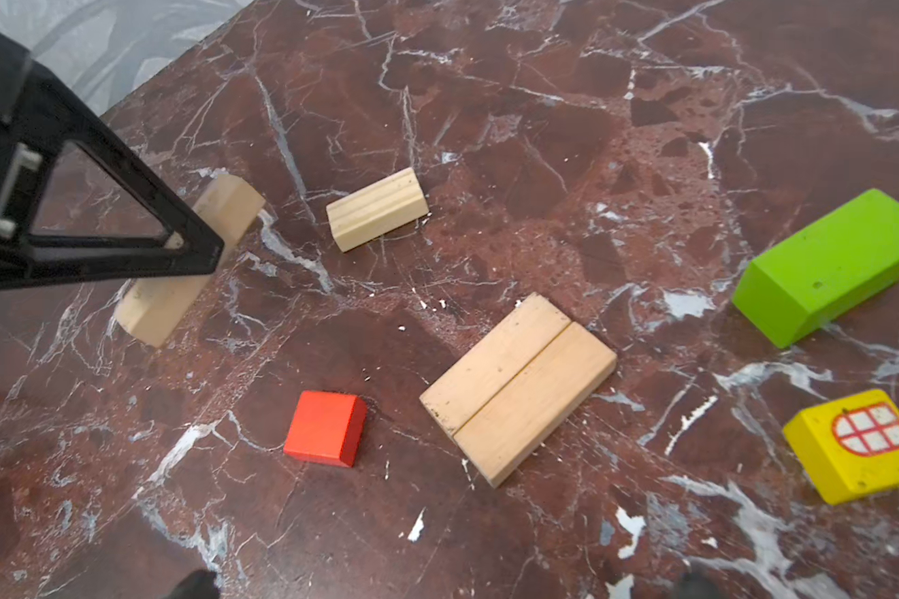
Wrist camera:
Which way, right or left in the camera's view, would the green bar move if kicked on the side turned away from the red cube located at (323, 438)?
Left.
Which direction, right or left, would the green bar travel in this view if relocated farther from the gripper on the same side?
Right.
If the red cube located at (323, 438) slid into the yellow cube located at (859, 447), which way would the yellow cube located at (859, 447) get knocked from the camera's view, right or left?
Right.
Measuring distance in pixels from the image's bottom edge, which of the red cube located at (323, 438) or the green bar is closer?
The red cube.
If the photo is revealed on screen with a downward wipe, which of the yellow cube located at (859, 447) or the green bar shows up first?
The green bar.
